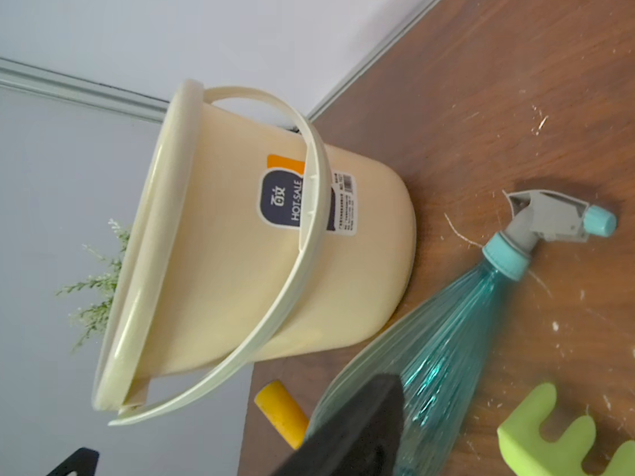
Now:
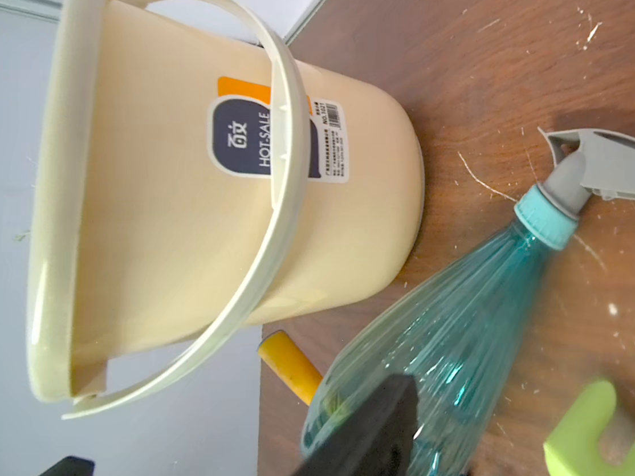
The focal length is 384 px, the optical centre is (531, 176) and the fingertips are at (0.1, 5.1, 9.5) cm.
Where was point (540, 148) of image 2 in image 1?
[505, 207]
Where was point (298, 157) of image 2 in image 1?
[321, 213]
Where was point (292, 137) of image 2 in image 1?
[318, 198]
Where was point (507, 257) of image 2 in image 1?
[475, 286]
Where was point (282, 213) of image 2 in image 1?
[305, 255]
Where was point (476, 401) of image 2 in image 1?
[449, 419]
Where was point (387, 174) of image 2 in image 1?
[386, 229]
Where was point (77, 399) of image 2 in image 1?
[122, 409]
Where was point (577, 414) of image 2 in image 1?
[525, 406]
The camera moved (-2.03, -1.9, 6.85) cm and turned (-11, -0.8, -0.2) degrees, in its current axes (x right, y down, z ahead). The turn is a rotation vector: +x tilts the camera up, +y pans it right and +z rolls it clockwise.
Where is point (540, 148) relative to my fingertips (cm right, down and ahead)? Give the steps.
Same point in image 1: (505, 207)
Lens distortion: small
Without the rotation = (505, 207) rotated by (11, 0.8, 0.2) degrees = (510, 133)
Disparity in x = 510 - 540 = -30 px
Pixels from centre = 510 - 531 = -21 px
Depth = (focal length · move right - pixels from centre · move ahead) / disparity = (384 · (-2.03) - (-21) · 6.85) / (-30) = (-779.52 - (-143.85)) / (-30) = -635.67 / (-30) = 21.2 cm
Right of the camera = (x - centre x) · depth / focal length = (540 - 531) · 21.2 / 384 = 0.5 cm
Down from the camera = (y - centre y) · depth / focal length = (148 - 176) · 21.2 / 384 = -1.5 cm
From the fingertips = (right, down, depth) - fingertips = (0.5, -1.5, 21.2) - (0.1, 5.1, 9.5) = (0.4, -6.6, 11.7) cm
Between the fingers? no
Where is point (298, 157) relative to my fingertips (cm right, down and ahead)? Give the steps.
Same point in image 1: (321, 213)
Lens distortion: small
Without the rotation = (321, 213) rotated by (11, 0.8, 0.2) degrees = (328, 138)
Disparity in x = 328 - 298 = 30 px
Pixels from centre = 328 - 531 = -203 px
Depth = (focal length · move right - pixels from centre · move ahead) / disparity = (384 · (-2.03) - (-203) · 6.85) / 30 = (-779.52 - (-1390.55)) / 30 = 611.03 / 30 = 20.4 cm
Right of the camera = (x - centre x) · depth / focal length = (298 - 531) · 20.4 / 384 = -12.4 cm
Down from the camera = (y - centre y) · depth / focal length = (157 - 176) · 20.4 / 384 = -1.0 cm
From the fingertips = (right, down, depth) - fingertips = (-12.4, -1.0, 20.4) - (0.1, 5.1, 9.5) = (-12.5, -6.1, 10.9) cm
Between the fingers? no
